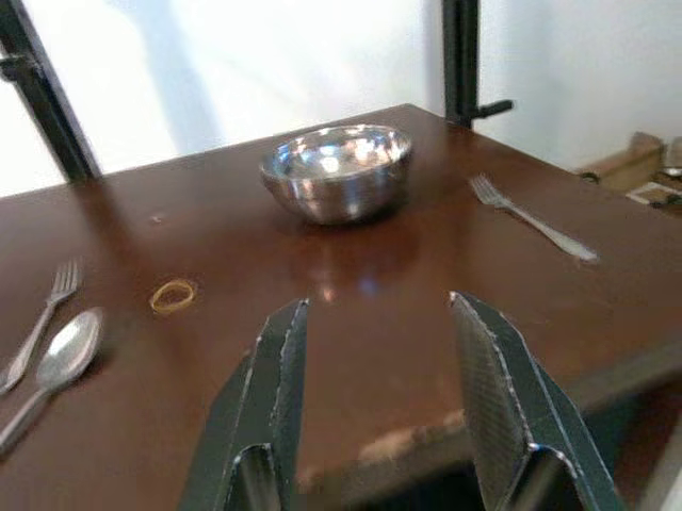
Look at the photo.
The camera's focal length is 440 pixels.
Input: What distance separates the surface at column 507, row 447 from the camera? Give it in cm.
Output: About 7.1 cm.
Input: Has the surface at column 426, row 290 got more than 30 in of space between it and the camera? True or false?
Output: False.
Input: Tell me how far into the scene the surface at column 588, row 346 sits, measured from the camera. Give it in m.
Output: Close to 0.262 m.
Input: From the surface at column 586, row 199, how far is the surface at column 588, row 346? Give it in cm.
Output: About 18.8 cm, straight-line.
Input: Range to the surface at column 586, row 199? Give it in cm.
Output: I'd say 39.5 cm.
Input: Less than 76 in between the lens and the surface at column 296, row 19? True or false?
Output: True.
